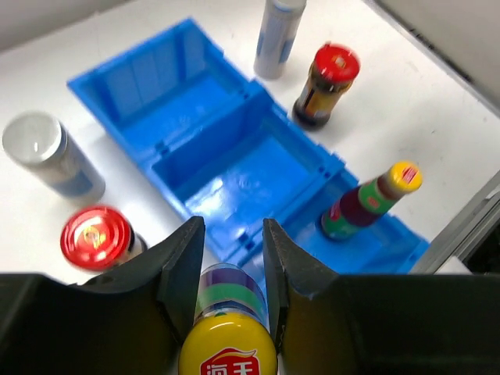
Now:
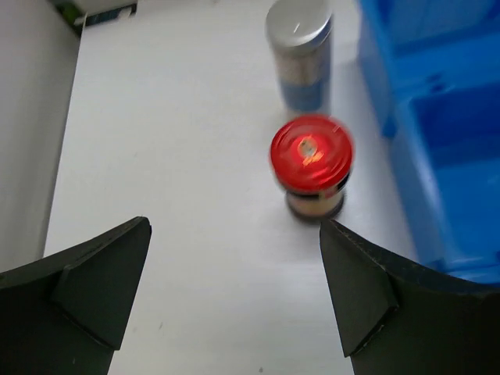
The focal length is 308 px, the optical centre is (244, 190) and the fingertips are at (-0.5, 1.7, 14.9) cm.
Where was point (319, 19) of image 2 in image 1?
[52, 133]
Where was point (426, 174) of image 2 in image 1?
[180, 208]
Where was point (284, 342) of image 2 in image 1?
out of view
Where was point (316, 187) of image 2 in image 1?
[112, 259]
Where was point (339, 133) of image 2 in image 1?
[111, 213]
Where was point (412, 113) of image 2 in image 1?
[156, 174]
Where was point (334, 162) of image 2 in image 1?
[117, 235]
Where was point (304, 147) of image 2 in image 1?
[89, 236]
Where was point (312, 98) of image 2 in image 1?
[82, 184]
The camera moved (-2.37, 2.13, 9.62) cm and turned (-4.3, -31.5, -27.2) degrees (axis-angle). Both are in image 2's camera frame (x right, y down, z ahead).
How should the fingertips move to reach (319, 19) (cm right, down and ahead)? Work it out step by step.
Match in image 1: (52, 133)
Lens distortion: small
Without the rotation = (52, 133) rotated by (4.3, 31.5, 27.2) degrees = (280, 82)
Shift in y = 82 - 19 = 63 px
Pixels from centre = 82 - 190 = -108 px
Depth = (focal length * move down - pixels from centre * move ahead) / shift = (308 * 2.13 - (-108) * 9.62) / 63 = (656.04 - (-1038.96)) / 63 = 1695 / 63 = 26.9 cm
Right of the camera: about 6.7 cm
Down from the camera: about -15.1 cm
Offset = (right, down, depth) - fingertips = (6.7, -15.1, 26.9) - (-0.5, 1.7, 14.9) = (7.2, -16.8, 12.0) cm
Between the fingers? no
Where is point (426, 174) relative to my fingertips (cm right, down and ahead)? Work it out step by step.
Match in image 1: (180, 208)
Lens distortion: small
Without the rotation = (180, 208) rotated by (4.3, 31.5, 27.2) degrees = (352, 194)
Shift in x = 352 - 426 = -74 px
Pixels from centre = 352 - 244 = 108 px
Depth = (focal length * move right - pixels from centre * move ahead) / shift = (308 * (-2.37) - 108 * 9.62) / (-74) = (-729.96 - 1038.96) / (-74) = -1768.92 / (-74) = 23.9 cm
Right of the camera: about 14.3 cm
Down from the camera: about -1.2 cm
Offset = (right, down, depth) - fingertips = (14.3, -1.2, 23.9) - (-0.5, 1.7, 14.9) = (14.8, -2.9, 9.0) cm
Between the fingers? no
